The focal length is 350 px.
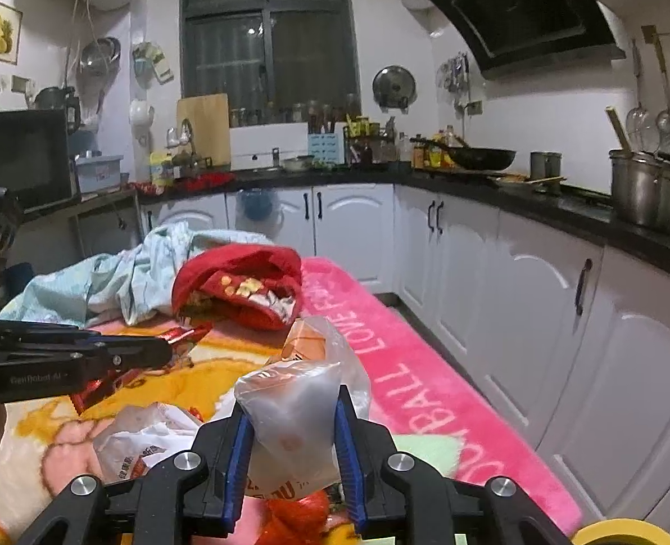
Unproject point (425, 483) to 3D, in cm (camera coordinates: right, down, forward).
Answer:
(2.3, 4.8, 6.8)

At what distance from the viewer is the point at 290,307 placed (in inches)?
19.19

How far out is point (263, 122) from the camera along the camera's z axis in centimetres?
203.5

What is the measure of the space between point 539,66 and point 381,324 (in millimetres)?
1422

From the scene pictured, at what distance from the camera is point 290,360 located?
4.72 inches

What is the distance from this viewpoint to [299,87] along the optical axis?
6.694 feet

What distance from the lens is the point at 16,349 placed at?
0.11 metres

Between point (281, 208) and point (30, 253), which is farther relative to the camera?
point (281, 208)

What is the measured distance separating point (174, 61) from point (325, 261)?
1.89 meters

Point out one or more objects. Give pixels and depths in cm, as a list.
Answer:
- red cloth (240, 285): 48.2 cm
- crumpled white wrapper (139, 442): 14.1 cm
- red bag (291, 544): 16.1 cm

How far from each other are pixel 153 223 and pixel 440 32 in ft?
7.14

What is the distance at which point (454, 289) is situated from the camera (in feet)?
4.11

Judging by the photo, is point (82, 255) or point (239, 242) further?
point (82, 255)

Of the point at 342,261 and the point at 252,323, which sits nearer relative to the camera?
the point at 252,323

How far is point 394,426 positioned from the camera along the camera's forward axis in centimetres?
32.3

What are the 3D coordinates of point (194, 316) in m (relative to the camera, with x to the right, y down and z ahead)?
(-0.242, 0.074, 0.557)

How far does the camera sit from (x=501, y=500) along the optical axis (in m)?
0.06

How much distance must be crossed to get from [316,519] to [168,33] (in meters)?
2.53
